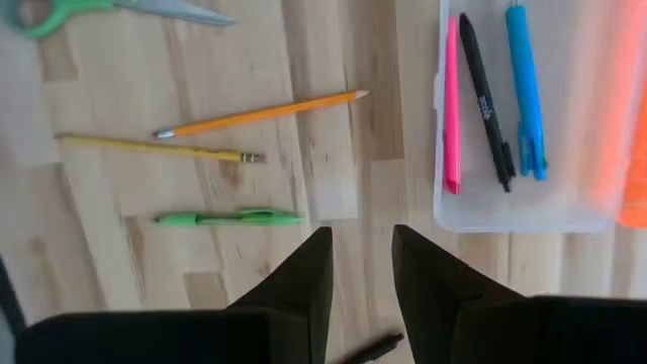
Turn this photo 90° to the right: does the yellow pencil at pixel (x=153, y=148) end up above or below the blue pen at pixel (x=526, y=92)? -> above
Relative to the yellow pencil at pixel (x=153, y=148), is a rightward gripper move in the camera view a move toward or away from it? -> away from
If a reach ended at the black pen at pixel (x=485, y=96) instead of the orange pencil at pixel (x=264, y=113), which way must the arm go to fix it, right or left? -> left
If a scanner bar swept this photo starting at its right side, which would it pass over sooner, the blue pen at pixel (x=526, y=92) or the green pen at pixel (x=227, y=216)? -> the blue pen
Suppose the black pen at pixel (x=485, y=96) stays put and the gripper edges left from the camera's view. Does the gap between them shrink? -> no
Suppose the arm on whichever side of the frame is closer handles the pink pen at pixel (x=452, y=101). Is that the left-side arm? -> no
